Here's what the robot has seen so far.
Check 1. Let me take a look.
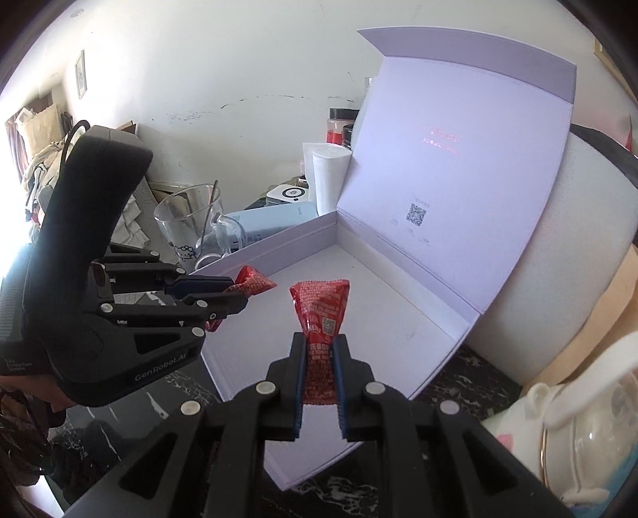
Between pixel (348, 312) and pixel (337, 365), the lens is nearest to pixel (337, 365).
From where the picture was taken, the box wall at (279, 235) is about 11 inches away.
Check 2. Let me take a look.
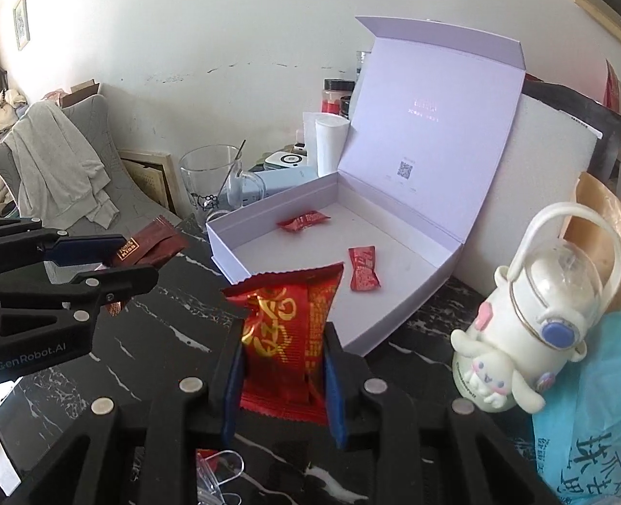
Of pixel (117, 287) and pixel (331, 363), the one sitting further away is pixel (117, 287).
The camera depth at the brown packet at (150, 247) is 6 inches.
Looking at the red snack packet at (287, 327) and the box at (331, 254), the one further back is the box.
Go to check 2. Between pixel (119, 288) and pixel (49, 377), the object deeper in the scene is pixel (49, 377).
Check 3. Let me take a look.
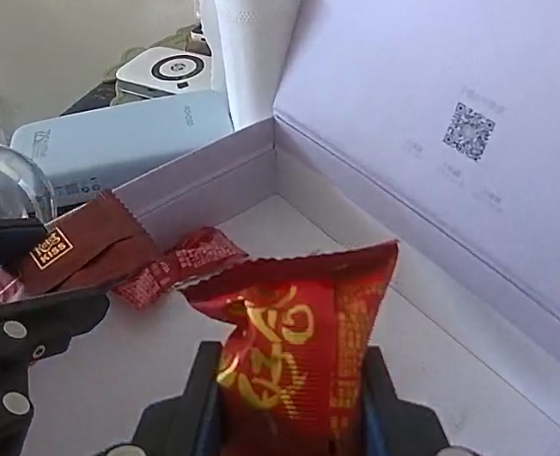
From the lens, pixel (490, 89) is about 7 inches away.
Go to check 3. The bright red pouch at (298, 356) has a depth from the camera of 4 inches.
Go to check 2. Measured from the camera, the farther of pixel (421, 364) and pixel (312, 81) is pixel (312, 81).
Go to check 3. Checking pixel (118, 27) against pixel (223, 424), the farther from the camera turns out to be pixel (118, 27).
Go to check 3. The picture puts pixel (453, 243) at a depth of 9 inches.
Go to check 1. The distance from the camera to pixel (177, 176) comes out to 30 inches.
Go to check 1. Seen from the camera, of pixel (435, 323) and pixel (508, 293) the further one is pixel (435, 323).
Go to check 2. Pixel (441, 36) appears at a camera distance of 10 inches.
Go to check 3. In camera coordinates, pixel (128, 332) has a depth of 10 inches.
